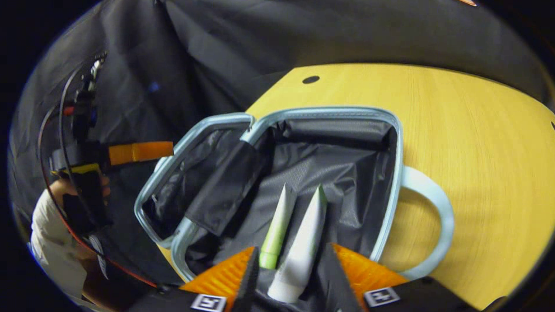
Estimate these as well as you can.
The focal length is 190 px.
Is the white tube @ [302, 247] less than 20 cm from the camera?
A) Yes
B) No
A
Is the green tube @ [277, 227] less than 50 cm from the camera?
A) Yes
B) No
A
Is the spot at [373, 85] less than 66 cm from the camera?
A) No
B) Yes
B
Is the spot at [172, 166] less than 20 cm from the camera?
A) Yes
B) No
B
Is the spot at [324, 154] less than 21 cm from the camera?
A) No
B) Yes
A
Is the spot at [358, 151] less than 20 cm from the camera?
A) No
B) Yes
A
